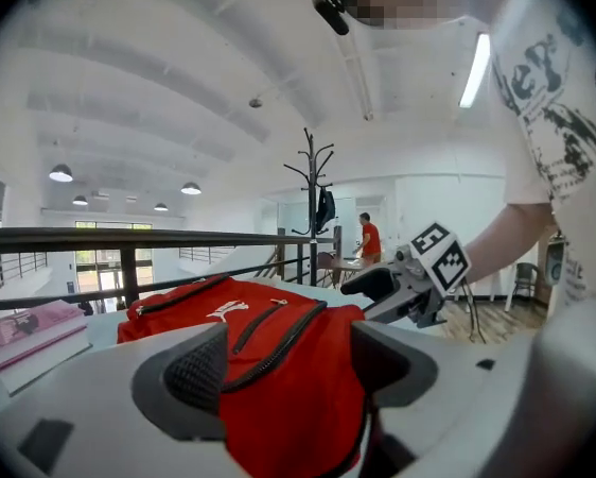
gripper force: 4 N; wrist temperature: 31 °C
From this vantage point, how far off is the coat stand at <314, 200>?

~1.10 metres.

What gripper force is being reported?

4 N

Depth reading at the spot at pixel <427, 242>?

~0.21 metres.

How far does the camera sit from the spot at pixel <296, 165>?

~3.60 metres.

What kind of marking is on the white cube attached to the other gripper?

Black-and-white square marker patterns

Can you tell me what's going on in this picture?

A red zippered bag lies in front of a gripper's jaws in a bright white hall, with a person holding another gripper on the right and someone else standing in the background.

